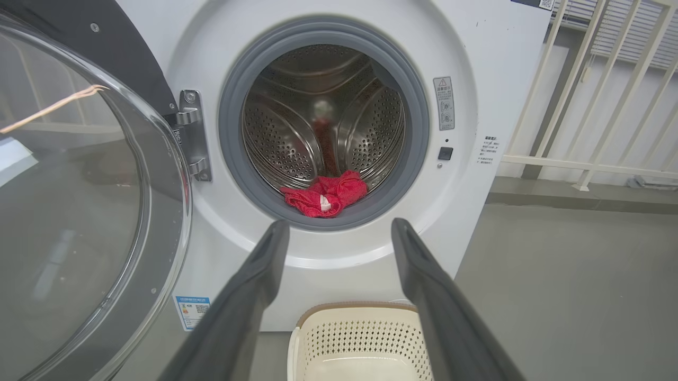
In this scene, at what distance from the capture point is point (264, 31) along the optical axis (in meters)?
0.339

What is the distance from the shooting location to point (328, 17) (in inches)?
13.35

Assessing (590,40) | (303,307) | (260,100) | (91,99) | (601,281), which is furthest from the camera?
(590,40)

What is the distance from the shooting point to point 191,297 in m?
0.526

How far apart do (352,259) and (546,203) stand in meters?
1.433

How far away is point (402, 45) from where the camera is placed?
359 millimetres

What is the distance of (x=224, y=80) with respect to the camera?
14.36 inches

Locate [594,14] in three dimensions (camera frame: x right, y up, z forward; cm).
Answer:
(116.4, 87.4, 108.6)

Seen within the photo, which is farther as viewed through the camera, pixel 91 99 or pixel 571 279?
pixel 571 279

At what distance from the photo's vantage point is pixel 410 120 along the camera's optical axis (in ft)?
1.361

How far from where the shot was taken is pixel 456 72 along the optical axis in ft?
1.242

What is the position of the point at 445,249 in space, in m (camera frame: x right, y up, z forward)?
(0.212, -0.091, 0.516)

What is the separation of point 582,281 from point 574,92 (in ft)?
3.387

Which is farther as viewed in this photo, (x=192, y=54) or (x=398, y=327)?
(x=398, y=327)

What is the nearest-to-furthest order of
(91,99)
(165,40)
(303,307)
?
(91,99)
(165,40)
(303,307)

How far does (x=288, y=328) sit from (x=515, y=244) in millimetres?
994

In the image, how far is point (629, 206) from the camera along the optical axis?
1.377 meters

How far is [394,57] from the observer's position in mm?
364

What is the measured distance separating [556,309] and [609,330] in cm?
13.8

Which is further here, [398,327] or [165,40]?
[398,327]

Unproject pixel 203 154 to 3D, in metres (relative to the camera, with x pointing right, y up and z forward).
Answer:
(-0.217, 0.079, 0.404)

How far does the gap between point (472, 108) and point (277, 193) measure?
1.200 ft

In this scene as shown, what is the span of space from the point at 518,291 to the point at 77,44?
111.0cm
